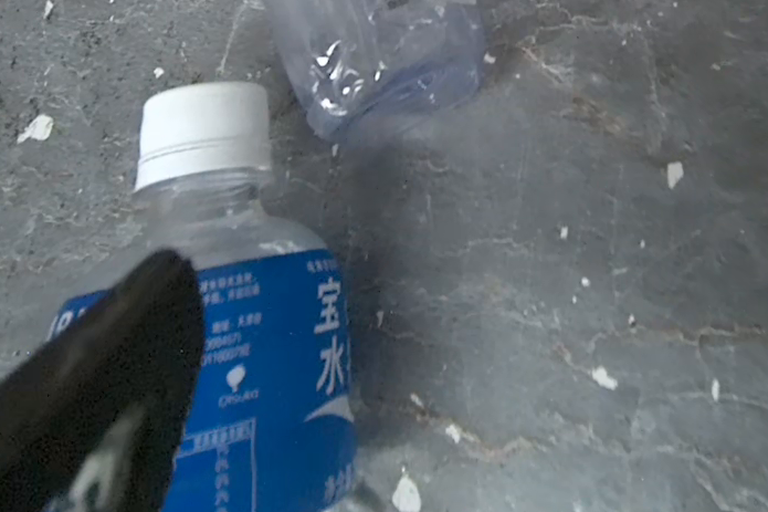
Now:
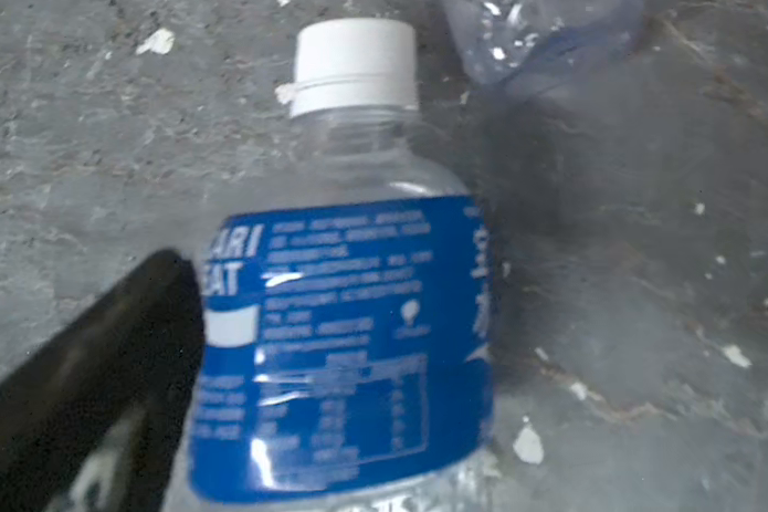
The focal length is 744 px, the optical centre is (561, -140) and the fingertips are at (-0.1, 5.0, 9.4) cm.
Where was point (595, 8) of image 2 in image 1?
[420, 46]
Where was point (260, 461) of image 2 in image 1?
out of view
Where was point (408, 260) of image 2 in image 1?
[234, 325]
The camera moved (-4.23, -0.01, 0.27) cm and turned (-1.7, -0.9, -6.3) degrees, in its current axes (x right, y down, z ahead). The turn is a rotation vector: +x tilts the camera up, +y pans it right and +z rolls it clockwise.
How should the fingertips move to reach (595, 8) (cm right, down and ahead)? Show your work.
Same point in image 1: (420, 46)
Lens distortion: small
Without the rotation = (420, 46) rotated by (1.7, 0.9, 6.3) degrees = (415, 6)
Shift in x = 415 - 595 = -180 px
Pixels from centre = 415 - 561 = -146 px
Depth = (focal length · move right - pixels from centre · move ahead) / shift = (744 · (-4.23) - (-146) · 0.27) / (-180) = (-3147.12 - (-39.42)) / (-180) = -3107.7 / (-180) = 17.3 cm
Right of the camera ≈ 0.8 cm
Down from the camera ≈ 3.2 cm
From the fingertips = (right, down, depth) - fingertips = (0.8, 3.2, 17.3) - (-0.1, 5.0, 9.4) = (0.9, -1.8, 7.9) cm
If I closed now, would that point be between the fingertips? no
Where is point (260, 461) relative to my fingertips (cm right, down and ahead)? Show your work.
Same point in image 1: out of view, so can't triangulate
Estimated depth ≈ 13.7 cm
Right of the camera ≈ -5.5 cm
Down from the camera ≈ 10.4 cm
From the fingertips = (right, down, depth) - fingertips = (-5.5, 10.4, 13.7) - (-0.1, 5.0, 9.4) = (-5.4, 5.4, 4.3) cm
If I closed now, would that point be between the fingertips? no
